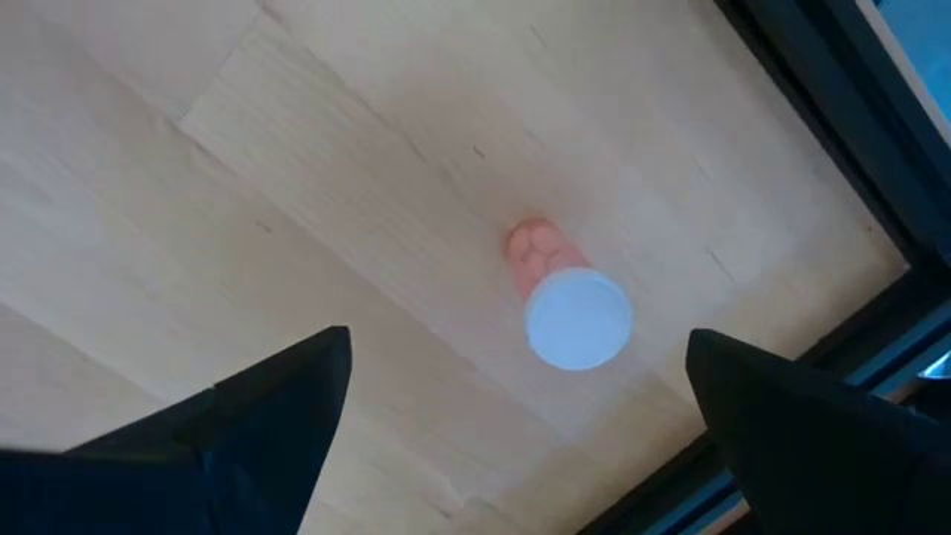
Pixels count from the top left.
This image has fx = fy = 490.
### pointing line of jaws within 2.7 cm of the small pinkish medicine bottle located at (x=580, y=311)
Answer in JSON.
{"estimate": true}

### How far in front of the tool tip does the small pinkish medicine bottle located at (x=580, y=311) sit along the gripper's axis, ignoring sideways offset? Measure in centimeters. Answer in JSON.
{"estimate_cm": 1.2}

